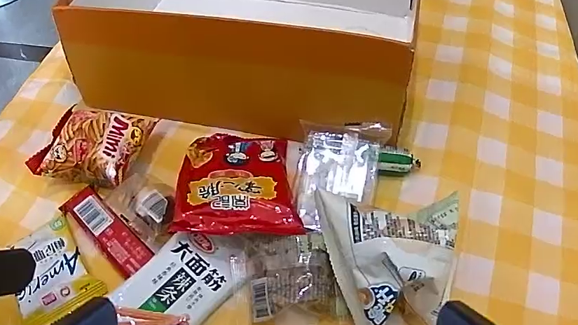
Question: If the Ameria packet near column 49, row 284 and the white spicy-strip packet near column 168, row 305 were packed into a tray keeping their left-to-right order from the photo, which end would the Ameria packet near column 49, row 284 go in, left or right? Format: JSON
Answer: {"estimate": "left"}

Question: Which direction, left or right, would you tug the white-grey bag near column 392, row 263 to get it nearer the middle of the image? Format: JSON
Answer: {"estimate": "left"}

